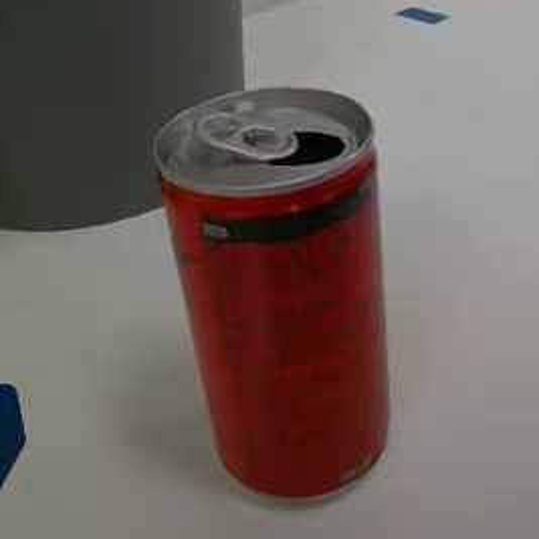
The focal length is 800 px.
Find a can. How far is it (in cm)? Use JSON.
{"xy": [283, 293], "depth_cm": 18.0}
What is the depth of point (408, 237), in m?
0.327
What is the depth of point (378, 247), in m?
0.198
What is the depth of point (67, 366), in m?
0.276
